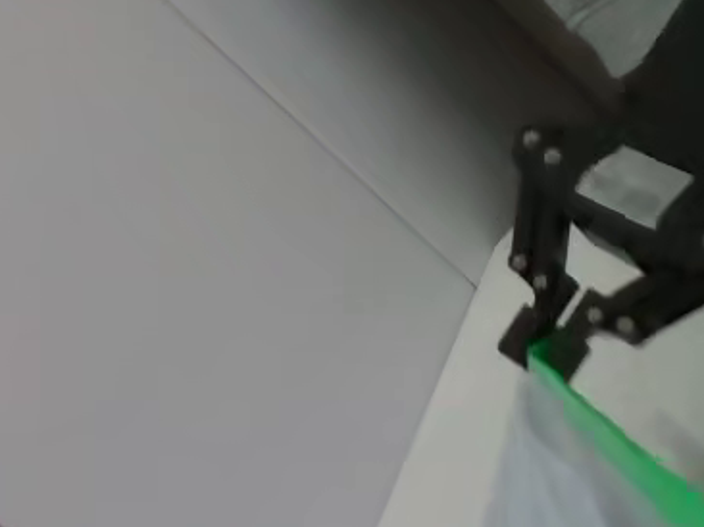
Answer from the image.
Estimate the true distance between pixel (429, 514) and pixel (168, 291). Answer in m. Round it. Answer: Roughly 0.19 m in a straight line.
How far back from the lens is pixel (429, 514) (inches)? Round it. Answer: Looks like 24 in.
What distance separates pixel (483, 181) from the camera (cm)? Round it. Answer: Roughly 94 cm from the viewpoint.
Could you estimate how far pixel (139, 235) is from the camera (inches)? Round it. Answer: Maybe 26 in.
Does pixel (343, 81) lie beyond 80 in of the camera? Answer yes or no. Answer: no
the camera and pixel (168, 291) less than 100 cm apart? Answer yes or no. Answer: yes
